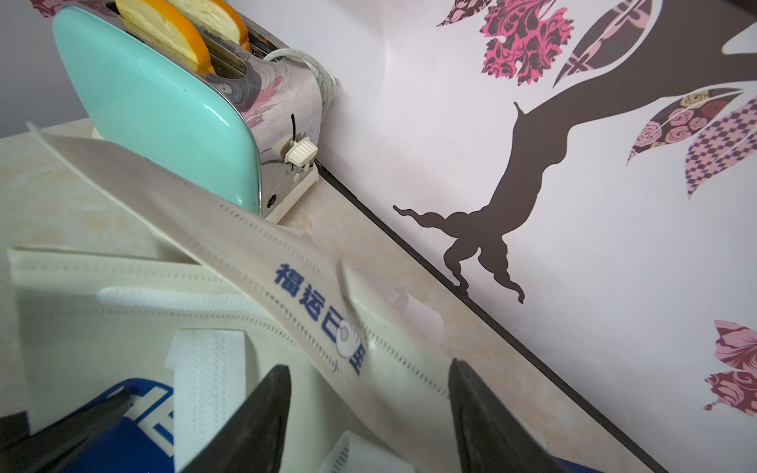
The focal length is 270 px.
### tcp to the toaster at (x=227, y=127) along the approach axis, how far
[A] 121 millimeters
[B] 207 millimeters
[B]

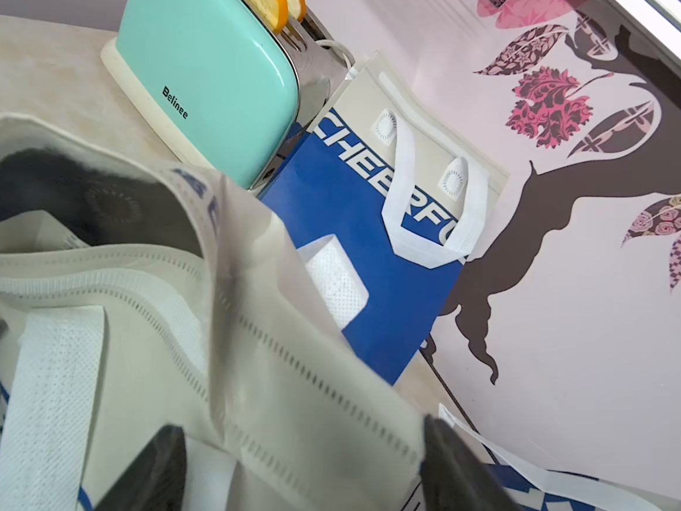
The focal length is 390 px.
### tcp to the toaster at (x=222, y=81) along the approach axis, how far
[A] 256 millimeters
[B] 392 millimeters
[B]

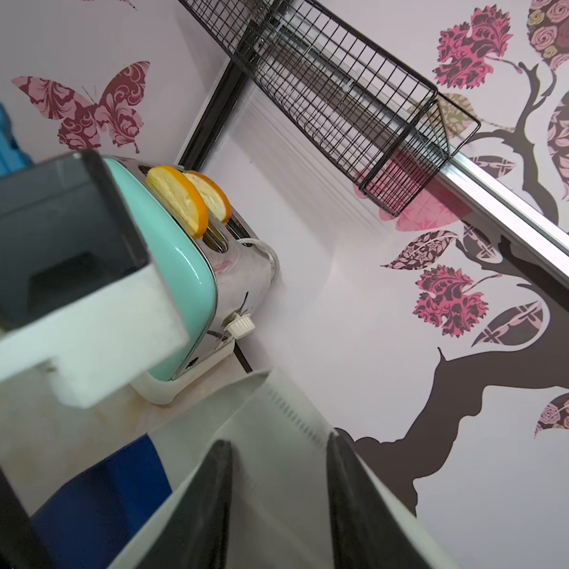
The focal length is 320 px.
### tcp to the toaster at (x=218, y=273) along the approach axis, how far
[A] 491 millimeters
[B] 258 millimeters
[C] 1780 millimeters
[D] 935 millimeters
[B]

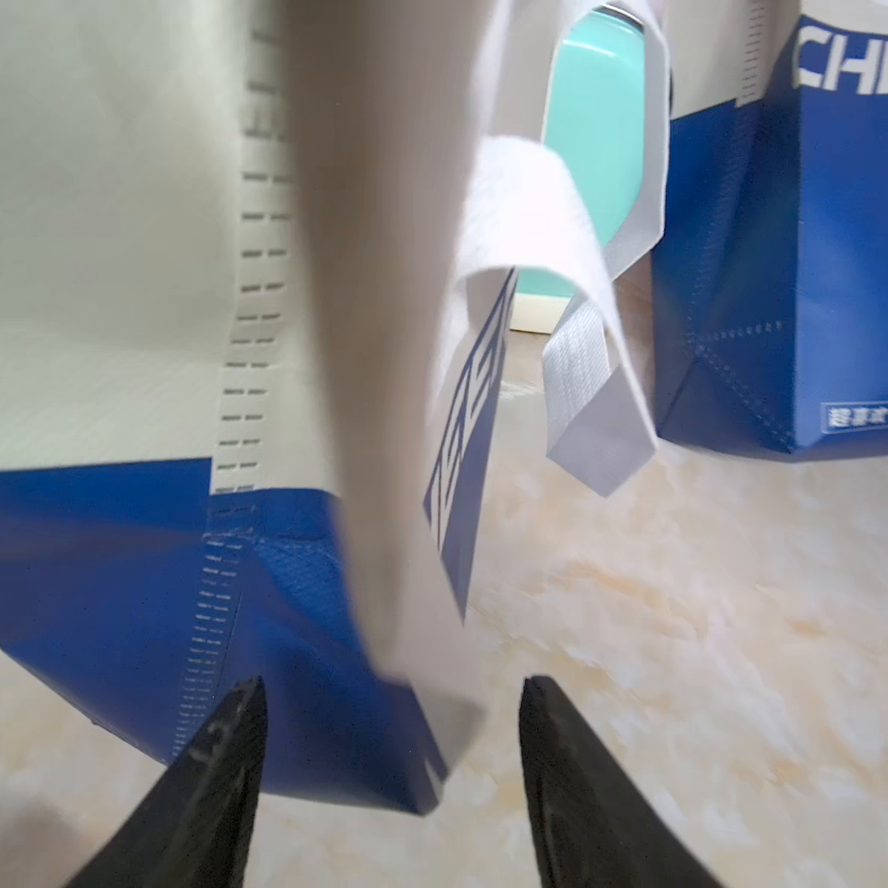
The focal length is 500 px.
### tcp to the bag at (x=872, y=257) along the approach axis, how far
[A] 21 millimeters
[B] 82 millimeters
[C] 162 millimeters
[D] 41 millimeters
[C]

